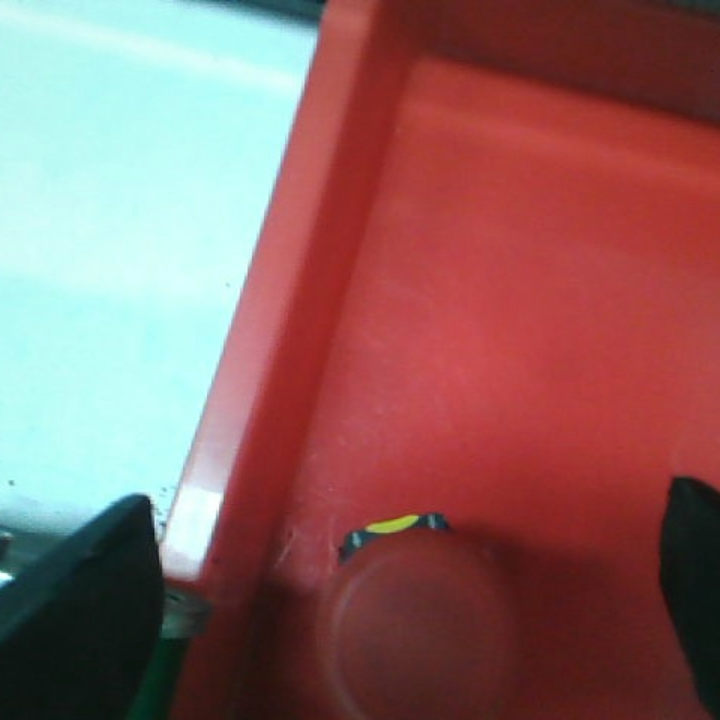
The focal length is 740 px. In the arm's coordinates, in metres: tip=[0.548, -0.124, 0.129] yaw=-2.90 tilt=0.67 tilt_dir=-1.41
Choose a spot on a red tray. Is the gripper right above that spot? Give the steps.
Red tray: pixel (539, 296)
Where the gripper would land: (418, 549)
Gap right in the picture ~ 0.043 m
Gap up in the picture ~ 0.077 m
Picture right, in the arm's axes = (cos(yaw), sin(yaw)) = (cos(-2.90), sin(-2.90)) = (-0.971, -0.239)
Picture up, in the arm's axes = (-sin(yaw), cos(yaw)) = (0.239, -0.971)
Move = gap right * picture right + gap up * picture up = 0.043 * (-0.971, -0.239) + 0.077 * (0.239, -0.971) = (-0.023, -0.085) m
New position = tip + move = (0.548, -0.124) + (-0.023, -0.085) = (0.525, -0.209) m
Length of the move = sqrt((-0.023)**2 + (-0.085)**2) = 0.088 m
Lined up (within 0.02 m)? 0.088 >= 0.02, so no
